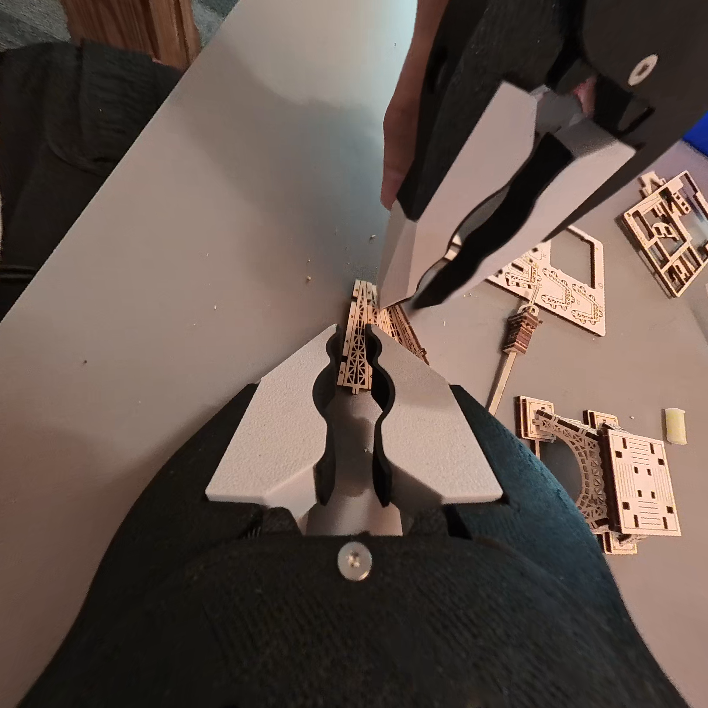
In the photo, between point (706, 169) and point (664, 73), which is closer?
point (664, 73)

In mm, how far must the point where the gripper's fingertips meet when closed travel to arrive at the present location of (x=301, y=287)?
35

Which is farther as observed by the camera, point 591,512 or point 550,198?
point 591,512

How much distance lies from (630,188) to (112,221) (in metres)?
0.434

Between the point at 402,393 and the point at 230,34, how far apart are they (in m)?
0.243

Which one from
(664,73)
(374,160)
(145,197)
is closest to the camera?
(664,73)

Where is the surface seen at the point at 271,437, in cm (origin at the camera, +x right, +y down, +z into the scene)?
(-2.1, 2.1, 7.6)

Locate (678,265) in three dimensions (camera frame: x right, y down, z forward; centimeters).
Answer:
(31.3, -8.6, 28.7)

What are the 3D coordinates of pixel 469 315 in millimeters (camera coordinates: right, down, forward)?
(74, -25, 190)

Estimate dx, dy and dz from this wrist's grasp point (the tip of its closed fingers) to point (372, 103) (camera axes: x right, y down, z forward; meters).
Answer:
(0.013, -0.161, 0.055)

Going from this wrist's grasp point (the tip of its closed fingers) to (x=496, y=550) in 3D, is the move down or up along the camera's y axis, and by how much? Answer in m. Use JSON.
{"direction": "down", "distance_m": 0.048}

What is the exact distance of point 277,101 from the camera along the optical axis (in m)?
0.181

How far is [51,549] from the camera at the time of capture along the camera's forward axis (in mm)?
101

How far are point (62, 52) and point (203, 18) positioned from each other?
1.427 m

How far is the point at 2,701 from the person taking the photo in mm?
90

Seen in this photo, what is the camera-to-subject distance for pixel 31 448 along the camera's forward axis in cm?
10.6

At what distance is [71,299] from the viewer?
0.397 ft

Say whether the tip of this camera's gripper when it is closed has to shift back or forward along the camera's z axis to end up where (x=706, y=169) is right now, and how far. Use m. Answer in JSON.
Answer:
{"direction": "forward", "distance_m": 0.225}

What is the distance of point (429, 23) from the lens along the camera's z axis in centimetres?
8.9

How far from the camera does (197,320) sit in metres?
0.135

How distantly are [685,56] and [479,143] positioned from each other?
5.1 cm

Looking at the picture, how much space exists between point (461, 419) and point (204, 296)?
0.123 meters

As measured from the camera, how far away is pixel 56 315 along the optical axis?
0.388 feet

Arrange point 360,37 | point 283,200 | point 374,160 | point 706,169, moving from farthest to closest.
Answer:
point 706,169 → point 360,37 → point 374,160 → point 283,200

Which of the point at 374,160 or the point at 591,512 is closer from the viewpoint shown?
the point at 591,512

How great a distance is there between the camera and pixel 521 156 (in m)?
0.091

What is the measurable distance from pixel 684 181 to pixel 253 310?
51.0 cm
